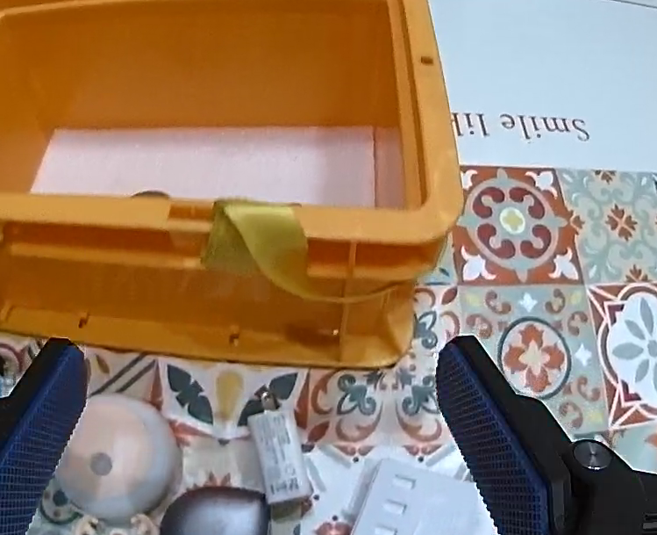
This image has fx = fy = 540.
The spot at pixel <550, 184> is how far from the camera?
Approx. 15.1 inches

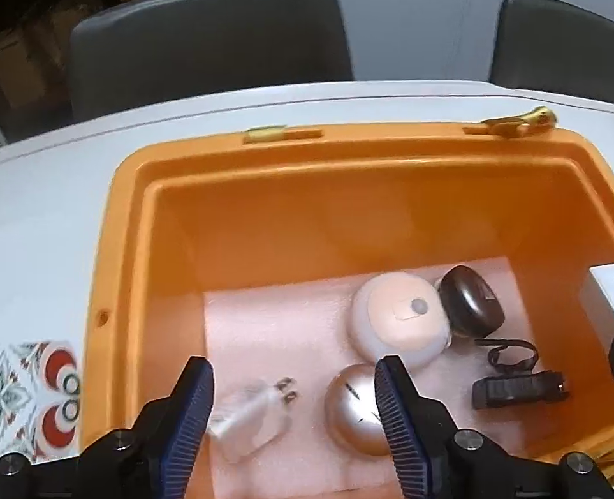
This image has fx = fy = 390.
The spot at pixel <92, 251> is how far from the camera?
Approx. 12.9 inches

